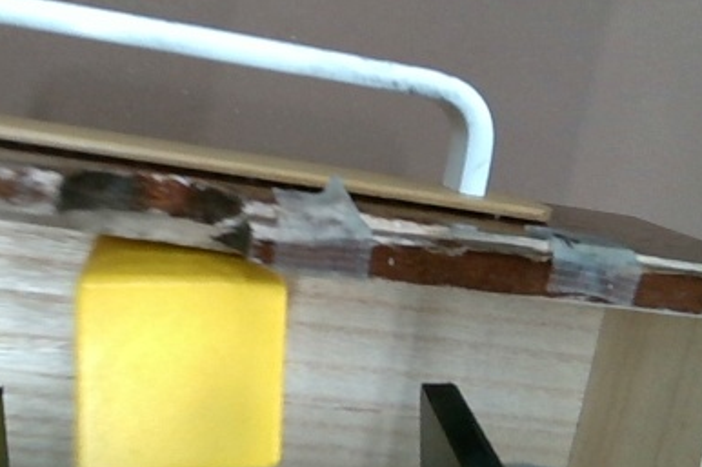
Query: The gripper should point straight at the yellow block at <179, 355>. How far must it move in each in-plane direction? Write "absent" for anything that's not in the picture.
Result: left 0.7 cm; up 1.4 cm
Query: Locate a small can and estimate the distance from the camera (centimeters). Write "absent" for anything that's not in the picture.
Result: absent
